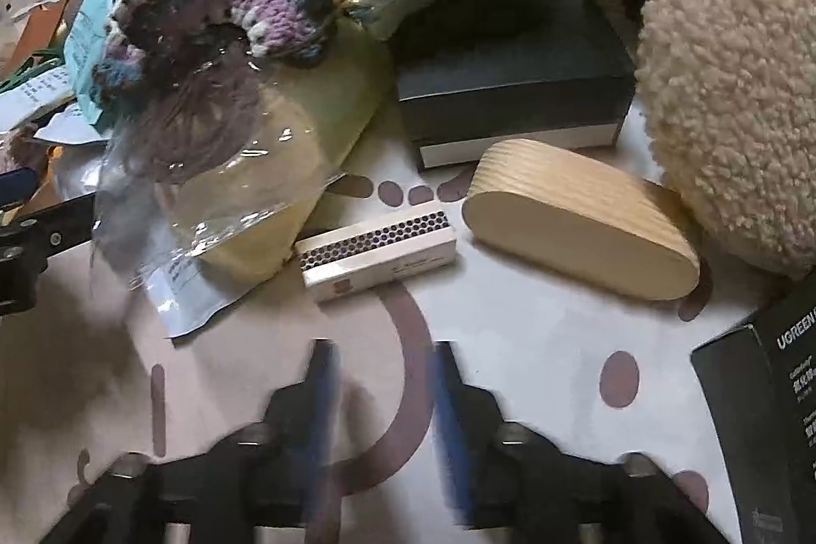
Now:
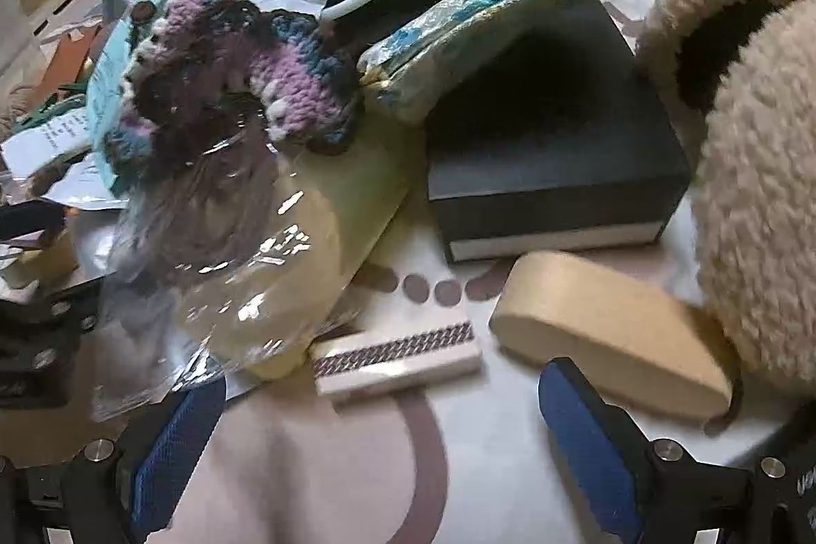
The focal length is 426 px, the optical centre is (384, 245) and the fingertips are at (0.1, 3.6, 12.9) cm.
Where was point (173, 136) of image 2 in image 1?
[159, 63]
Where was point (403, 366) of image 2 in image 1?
[385, 253]
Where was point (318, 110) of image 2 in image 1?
[295, 29]
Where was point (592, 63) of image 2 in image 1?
out of view
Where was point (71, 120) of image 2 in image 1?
[49, 77]
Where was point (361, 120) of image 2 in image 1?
[333, 39]
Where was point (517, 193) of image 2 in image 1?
[482, 91]
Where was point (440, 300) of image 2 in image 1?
[414, 203]
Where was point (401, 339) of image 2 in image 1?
[381, 229]
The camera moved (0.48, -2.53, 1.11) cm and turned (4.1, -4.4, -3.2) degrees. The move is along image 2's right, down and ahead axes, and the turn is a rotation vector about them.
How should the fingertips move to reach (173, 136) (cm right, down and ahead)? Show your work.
Same point in image 1: (159, 63)
Lens distortion: too large to triangulate
Estimated depth ≈ 14.7 cm
Right of the camera ≈ -8.2 cm
Down from the camera ≈ -4.3 cm
From the fingertips = (right, down, depth) − fingertips = (-8.2, -4.3, 14.7) − (0.1, 3.6, 12.9) = (-8.3, -7.9, 1.8) cm
Between the fingers? no
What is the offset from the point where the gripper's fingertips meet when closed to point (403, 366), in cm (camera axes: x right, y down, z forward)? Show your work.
Same point in image 1: (385, 253)
Lens distortion: small
Without the rotation = (385, 253) rotated by (-4.1, 4.4, 3.2) degrees = (417, 285)
Parallax in y = 285 − 366 = -81 px
Pixels from centre = 285 − 245 = 40 px
Depth = (focal length × move down − pixels from centre × move ahead) / parallax = (426 × (-2.53) − 40 × 1.11) / (-81) = (-1077.78 − 44.4) / (-81) = -1122.18 / (-81) = 13.9 cm
Right of the camera = (x − centre x) × depth / focal length = (403 − 384) × 13.9 / 426 = 0.6 cm
Down from the camera = (y − centre y) × depth / focal length = (366 − 245) × 13.9 / 426 = 3.9 cm
From the fingertips = (right, down, depth) − fingertips = (0.6, 3.9, 13.9) − (0.1, 3.6, 12.9) = (0.5, 0.3, 1.0) cm
Between the fingers? maybe
